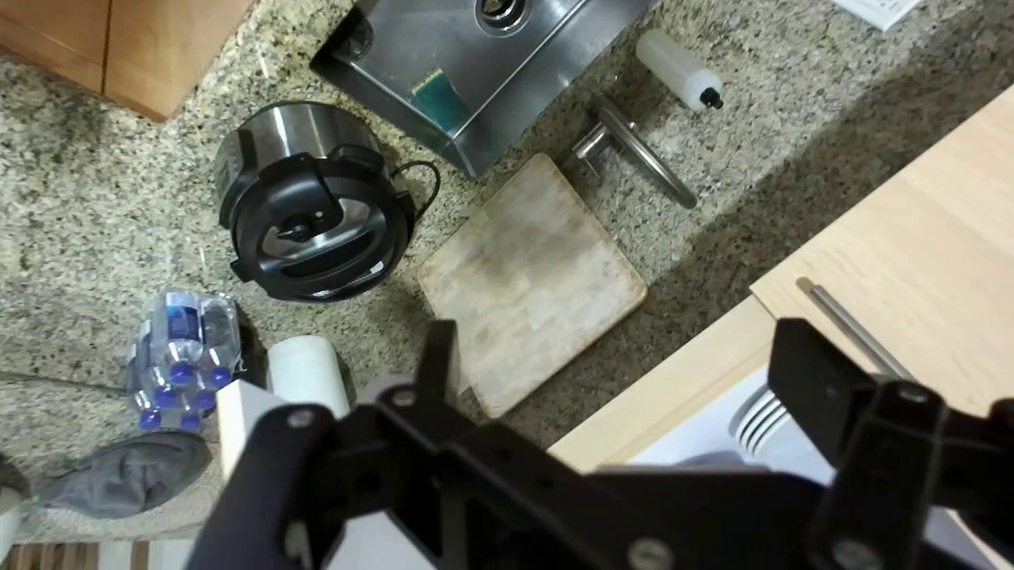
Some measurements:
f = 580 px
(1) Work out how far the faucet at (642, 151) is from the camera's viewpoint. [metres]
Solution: About 0.78 metres from the camera.
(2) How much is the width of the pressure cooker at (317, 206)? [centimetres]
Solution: The pressure cooker at (317, 206): about 29 centimetres.
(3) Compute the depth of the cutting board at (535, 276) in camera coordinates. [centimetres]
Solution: Looks like 106 centimetres.
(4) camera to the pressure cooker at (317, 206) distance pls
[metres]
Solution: Roughly 0.70 metres from the viewpoint.
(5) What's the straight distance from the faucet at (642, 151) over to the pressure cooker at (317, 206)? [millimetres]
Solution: They're about 427 millimetres apart.
